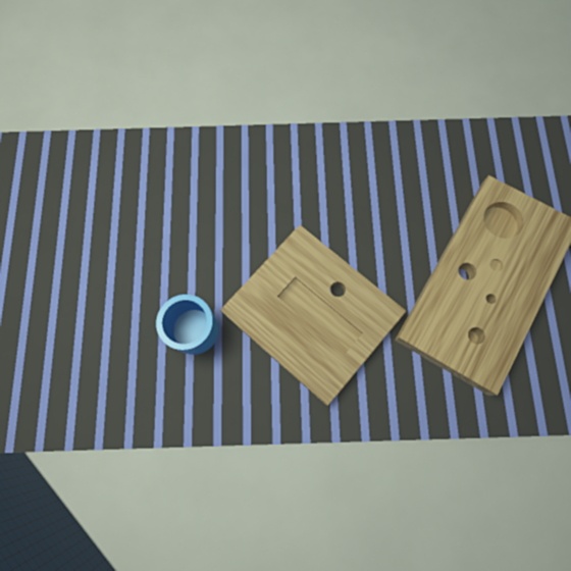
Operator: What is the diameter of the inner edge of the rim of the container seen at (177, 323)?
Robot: 0.039 m.
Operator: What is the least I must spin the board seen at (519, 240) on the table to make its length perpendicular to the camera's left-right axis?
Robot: 33 degrees.
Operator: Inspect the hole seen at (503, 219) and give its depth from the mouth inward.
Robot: 0.013 m.
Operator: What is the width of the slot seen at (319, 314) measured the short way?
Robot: 0.026 m.
